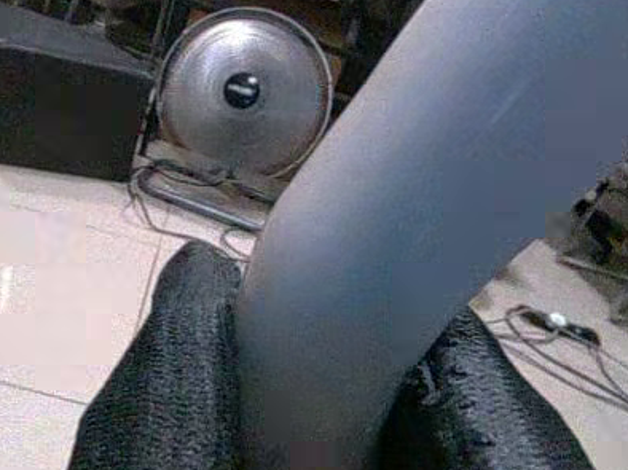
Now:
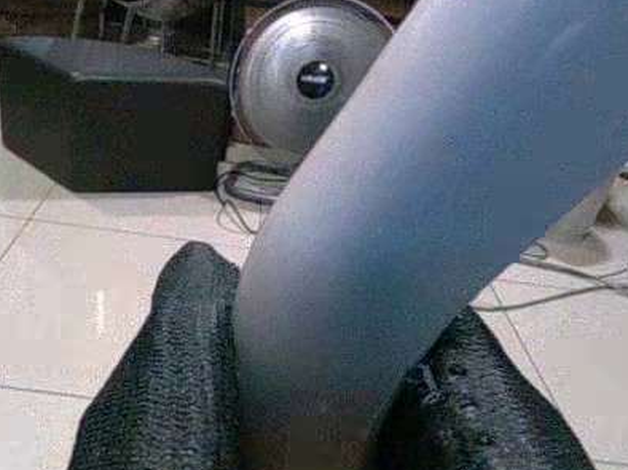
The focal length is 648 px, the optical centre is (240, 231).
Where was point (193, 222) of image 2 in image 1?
[101, 210]
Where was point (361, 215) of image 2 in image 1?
moved
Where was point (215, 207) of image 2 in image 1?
[124, 200]
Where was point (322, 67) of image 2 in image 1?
[251, 80]
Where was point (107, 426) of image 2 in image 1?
on the gripper
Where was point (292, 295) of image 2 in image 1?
moved
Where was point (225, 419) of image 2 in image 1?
on the gripper
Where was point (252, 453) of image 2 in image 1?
on the gripper
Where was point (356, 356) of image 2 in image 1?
on the gripper
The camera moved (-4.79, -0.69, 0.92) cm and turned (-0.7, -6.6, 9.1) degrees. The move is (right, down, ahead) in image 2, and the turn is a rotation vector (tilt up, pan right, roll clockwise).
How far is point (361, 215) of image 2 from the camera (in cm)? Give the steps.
Same point in image 1: it moved, so can't triangulate
Depth: about 6.1 cm
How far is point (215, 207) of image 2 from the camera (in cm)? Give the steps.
Same point in image 1: (124, 200)
Lens distortion: small
With the camera's turn undone = (124, 200) rotated by (0.7, 6.6, -9.1) degrees = (195, 205)
Disparity in x = 195 - 215 = -20 px
Pixels from centre = 195 - 240 = -45 px
Depth = (focal length * move right - pixels from centre * move ahead) / disparity = (648 * (-4.79) - (-45) * 0.92) / (-20) = (-3103.92 - (-41.4)) / (-20) = -3062.52 / (-20) = 153.1 cm
